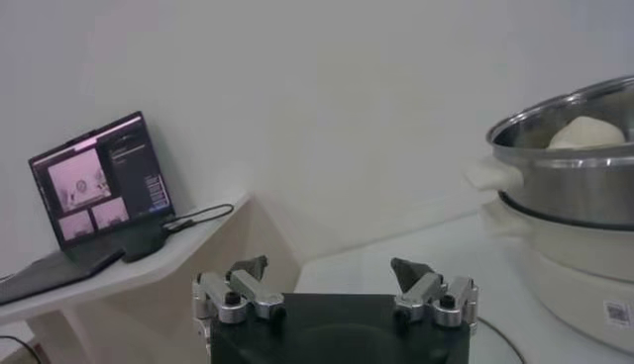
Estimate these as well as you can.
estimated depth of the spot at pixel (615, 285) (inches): 12
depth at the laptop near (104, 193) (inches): 30
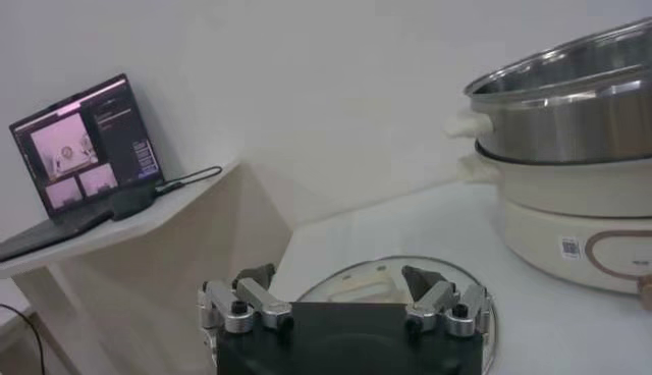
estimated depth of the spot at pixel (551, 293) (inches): 14
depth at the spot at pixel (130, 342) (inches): 39
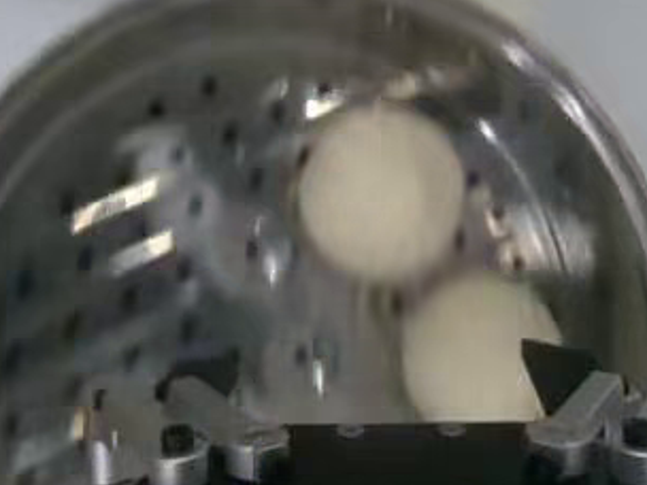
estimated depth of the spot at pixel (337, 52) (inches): 12
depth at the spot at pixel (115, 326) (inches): 12
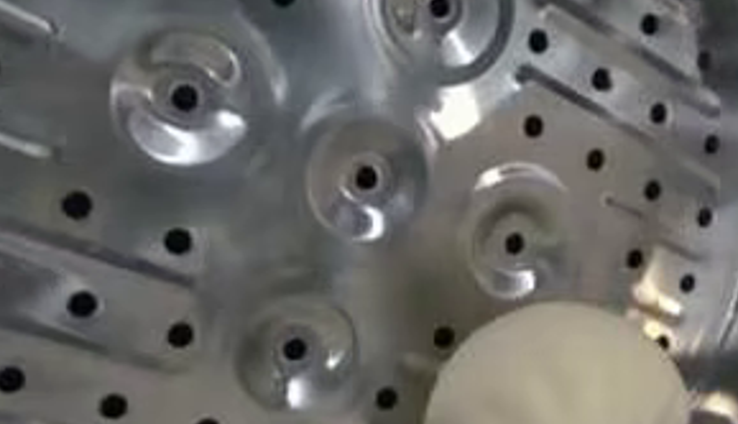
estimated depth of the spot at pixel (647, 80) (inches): 10
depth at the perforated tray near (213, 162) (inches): 9
